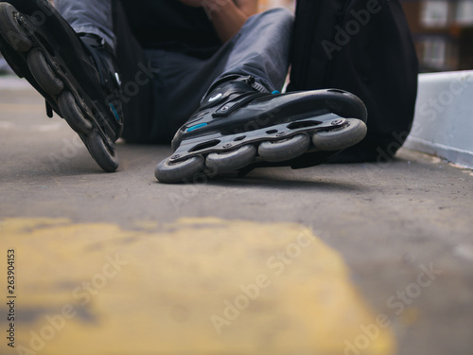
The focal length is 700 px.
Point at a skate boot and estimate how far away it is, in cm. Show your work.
Position in the image: (263, 132)
Edge pixels: (157, 166), (365, 113)
Size in the image = sqrt((365 - 157)^2 + (166 - 113)^2) = 215 px
Real size: about 31.3 cm
Depth = focal length * real size / size in the image = 700 * 31.3 / 215 = 101.9 cm
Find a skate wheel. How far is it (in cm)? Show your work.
Position in the image: (341, 135)
Edge pixels: (313, 144), (366, 128)
Size in the image = sqrt((366 - 313)^2 + (144 - 128)^2) = 55 px
Real size: about 7.6 cm
Depth = focal length * real size / size in the image = 700 * 7.6 / 55 = 96.7 cm
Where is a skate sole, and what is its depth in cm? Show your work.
Position in the image: (261, 148)
Edge pixels: (155, 170), (365, 127)
Size in the image = sqrt((365 - 155)^2 + (170 - 127)^2) = 214 px
Real size: about 30.6 cm
Depth = focal length * real size / size in the image = 700 * 30.6 / 214 = 100.1 cm
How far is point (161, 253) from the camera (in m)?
0.767
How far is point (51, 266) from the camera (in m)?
0.745
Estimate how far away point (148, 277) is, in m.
0.733
